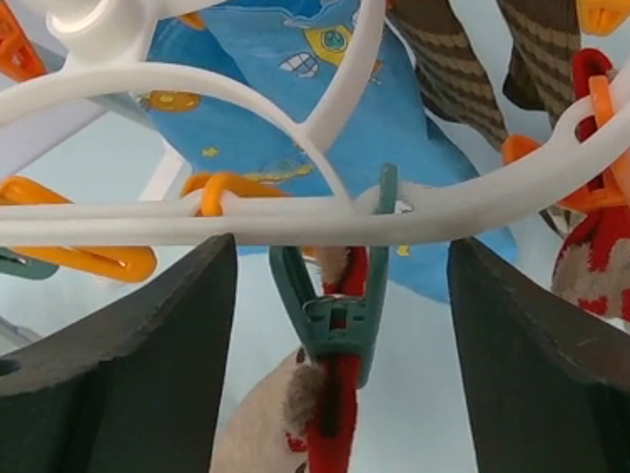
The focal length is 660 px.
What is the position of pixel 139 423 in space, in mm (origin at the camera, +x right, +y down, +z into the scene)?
(-23, 25, 88)

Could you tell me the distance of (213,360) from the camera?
125mm

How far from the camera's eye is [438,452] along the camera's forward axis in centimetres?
51.7

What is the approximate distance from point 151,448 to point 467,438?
45.9 cm

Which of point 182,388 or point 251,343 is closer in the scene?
point 182,388

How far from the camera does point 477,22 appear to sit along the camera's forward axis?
610 mm

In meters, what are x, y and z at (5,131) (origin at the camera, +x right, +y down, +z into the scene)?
(-0.336, -0.113, 0.702)

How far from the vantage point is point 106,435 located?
0.077 meters

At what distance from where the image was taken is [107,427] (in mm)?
77

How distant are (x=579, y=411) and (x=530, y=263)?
44.4cm

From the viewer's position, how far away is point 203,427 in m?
0.119

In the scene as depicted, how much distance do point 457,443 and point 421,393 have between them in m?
0.048

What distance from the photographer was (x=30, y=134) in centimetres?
71.8

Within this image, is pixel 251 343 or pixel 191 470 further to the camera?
pixel 251 343

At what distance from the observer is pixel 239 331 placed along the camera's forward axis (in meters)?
0.642

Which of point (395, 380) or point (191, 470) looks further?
point (395, 380)

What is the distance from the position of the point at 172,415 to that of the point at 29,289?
746 mm
